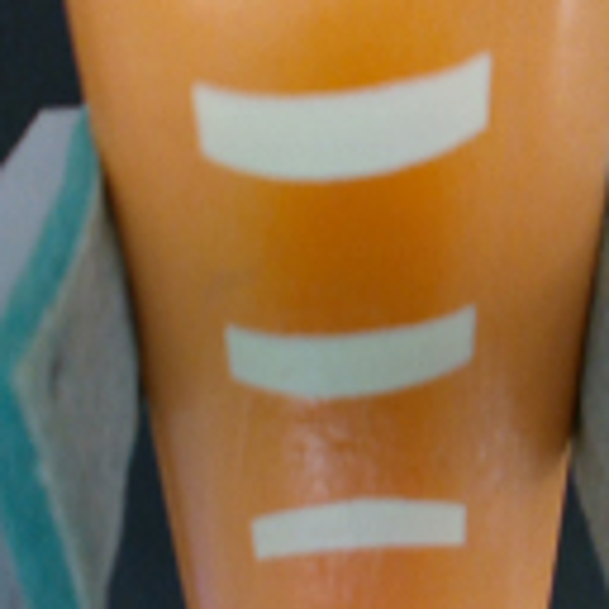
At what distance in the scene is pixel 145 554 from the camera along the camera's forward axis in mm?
235

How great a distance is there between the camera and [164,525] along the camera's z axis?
23.1cm

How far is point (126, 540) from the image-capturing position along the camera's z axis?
0.233 metres

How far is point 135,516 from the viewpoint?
9.00 inches
